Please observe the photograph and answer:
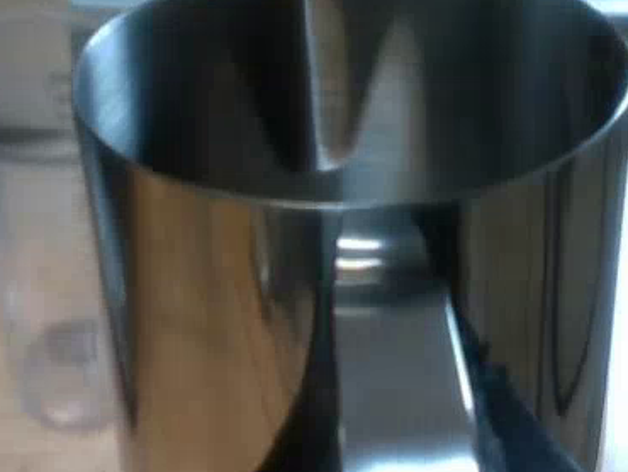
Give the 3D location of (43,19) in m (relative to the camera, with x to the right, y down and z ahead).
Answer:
(-0.066, -0.053, 0.261)

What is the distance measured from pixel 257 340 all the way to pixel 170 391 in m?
0.022

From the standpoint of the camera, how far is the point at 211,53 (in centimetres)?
17.8

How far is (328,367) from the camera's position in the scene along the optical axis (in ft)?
0.326

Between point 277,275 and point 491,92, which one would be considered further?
point 491,92

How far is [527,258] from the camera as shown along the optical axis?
12.7 centimetres

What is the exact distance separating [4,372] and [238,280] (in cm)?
22.1

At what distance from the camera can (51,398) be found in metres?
0.295

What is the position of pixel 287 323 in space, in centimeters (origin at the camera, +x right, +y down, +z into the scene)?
(-0.3, 1.1, 12.7)

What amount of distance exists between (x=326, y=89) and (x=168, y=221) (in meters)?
0.068

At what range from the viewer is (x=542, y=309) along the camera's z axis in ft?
0.437

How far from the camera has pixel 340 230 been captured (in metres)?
0.117

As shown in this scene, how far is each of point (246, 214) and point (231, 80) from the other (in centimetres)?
6.6

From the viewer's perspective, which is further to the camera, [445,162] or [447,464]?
[445,162]

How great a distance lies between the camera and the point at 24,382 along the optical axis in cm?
29.3

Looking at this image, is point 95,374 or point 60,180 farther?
point 95,374

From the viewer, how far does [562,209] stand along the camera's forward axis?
0.419ft
